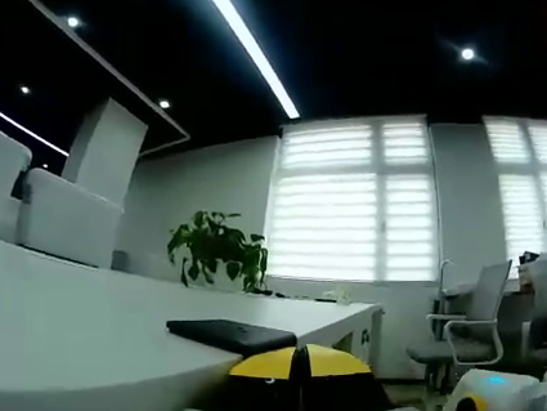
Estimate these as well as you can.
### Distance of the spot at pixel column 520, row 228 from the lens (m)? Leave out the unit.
1.73

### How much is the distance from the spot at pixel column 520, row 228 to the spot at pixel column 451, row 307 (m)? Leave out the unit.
1.11

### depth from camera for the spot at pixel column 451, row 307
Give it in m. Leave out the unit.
1.61

